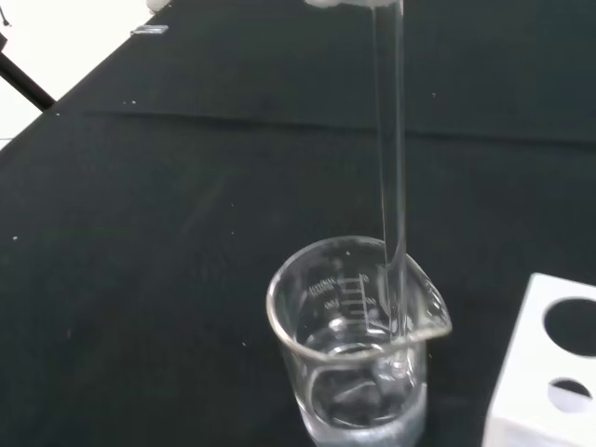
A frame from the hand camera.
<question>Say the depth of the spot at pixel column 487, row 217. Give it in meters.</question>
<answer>Its depth is about 0.388 m.</answer>
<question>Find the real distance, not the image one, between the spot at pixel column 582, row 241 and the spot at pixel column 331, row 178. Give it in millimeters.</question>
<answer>Best guess: 180 mm.</answer>
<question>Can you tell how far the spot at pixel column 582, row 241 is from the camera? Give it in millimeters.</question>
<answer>Its depth is about 361 mm.</answer>
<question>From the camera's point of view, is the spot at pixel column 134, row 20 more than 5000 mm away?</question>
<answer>No</answer>
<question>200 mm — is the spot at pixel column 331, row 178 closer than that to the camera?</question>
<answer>No</answer>
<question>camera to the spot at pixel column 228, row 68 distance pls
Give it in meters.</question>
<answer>Looks like 0.602 m.</answer>
